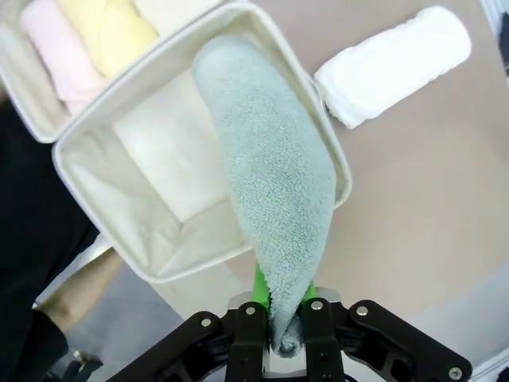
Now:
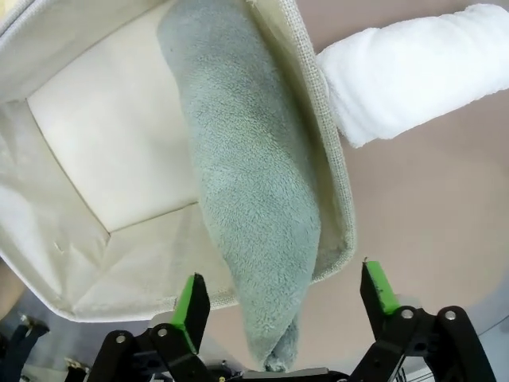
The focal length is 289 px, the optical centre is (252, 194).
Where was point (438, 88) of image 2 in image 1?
[400, 77]
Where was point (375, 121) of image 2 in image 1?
[360, 107]
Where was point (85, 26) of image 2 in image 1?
[164, 69]
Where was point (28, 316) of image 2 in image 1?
[81, 350]
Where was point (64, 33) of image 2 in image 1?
[153, 73]
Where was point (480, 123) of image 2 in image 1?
[456, 99]
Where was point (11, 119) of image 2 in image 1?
[101, 139]
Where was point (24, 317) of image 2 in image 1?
[77, 353]
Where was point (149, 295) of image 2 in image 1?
[221, 248]
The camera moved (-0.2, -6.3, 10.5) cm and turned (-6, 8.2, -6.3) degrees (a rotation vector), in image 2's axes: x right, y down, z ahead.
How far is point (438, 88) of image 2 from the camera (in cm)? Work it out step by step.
Same point in image 1: (400, 77)
Lens distortion: too large to triangulate
Depth by eye ≈ 17.8 cm
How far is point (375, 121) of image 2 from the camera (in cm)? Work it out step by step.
Same point in image 1: (360, 107)
Lens distortion: too large to triangulate
Depth by eye ≈ 19.5 cm
